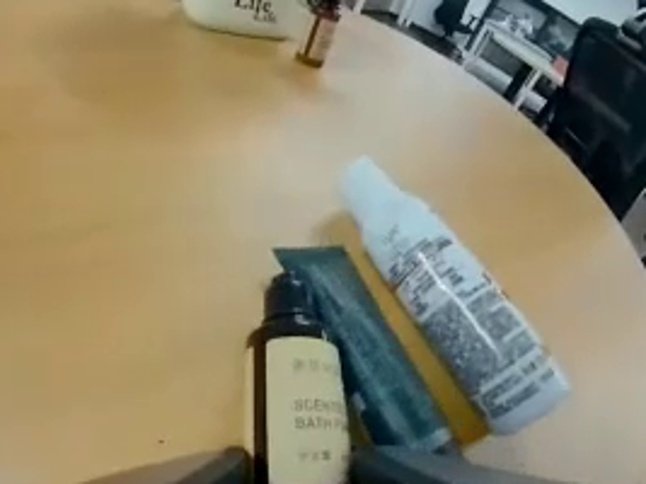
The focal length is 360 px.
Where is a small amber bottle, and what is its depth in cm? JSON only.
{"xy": [303, 415], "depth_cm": 10.0}
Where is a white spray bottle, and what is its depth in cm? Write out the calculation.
Position in the image: (458, 301)
Endpoints: (409, 316), (482, 265)
Size in pixels = √((482 - 409)² + (316 - 265)²) = 89 px
Actual size ≈ 3.8 cm
Distance = focal length · actual size / size in pixels = 360 · 3.8 / 89 = 15.4 cm
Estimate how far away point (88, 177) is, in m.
0.17
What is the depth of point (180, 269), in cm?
15.0
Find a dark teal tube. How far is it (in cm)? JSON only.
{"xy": [371, 347], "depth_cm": 13.2}
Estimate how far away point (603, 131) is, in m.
0.80
